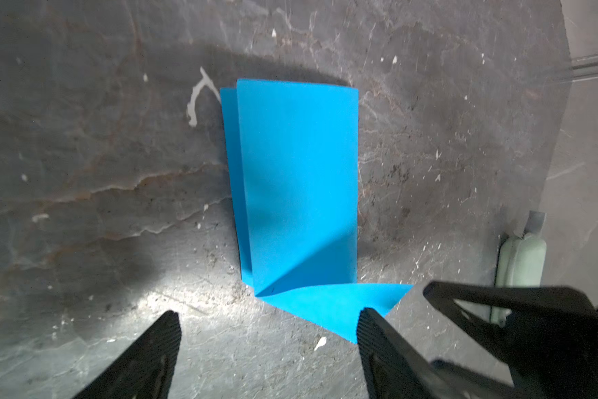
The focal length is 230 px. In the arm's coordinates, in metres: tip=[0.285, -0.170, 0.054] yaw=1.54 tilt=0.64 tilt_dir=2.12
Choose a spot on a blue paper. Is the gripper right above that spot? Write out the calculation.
Blue paper: pixel (291, 137)
Where the gripper would land: (226, 280)
Gap right in the image ≈ 0.034 m
Gap up in the image ≈ 0.075 m
Image right, in the arm's axes = (cos(yaw), sin(yaw)) = (cos(1.54), sin(1.54)) = (0.031, 1.000)
Image up, in the arm's axes = (-sin(yaw), cos(yaw)) = (-1.000, 0.031)
Move = gap right · image right + gap up · image up = 0.034 · (0.031, 1.000) + 0.075 · (-1.000, 0.031) = (-0.074, 0.036) m
Goal = tip + move = (0.285, -0.170) + (-0.074, 0.036) = (0.211, -0.134) m
Length of the move = √((-0.074)² + 0.036²) = 0.082 m
Lined up (within 0.02 m)? 0.082 ≥ 0.02, so no
